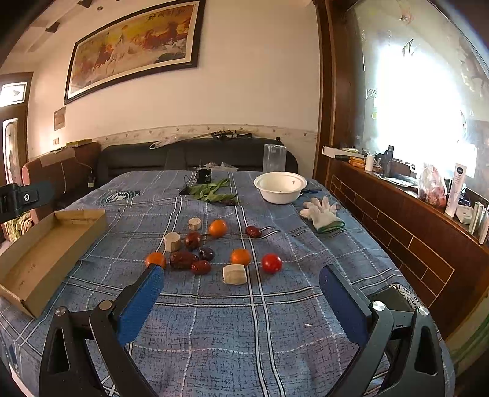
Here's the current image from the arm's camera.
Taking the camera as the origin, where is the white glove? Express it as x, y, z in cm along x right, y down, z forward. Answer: 19.0, 0.7, 41.0
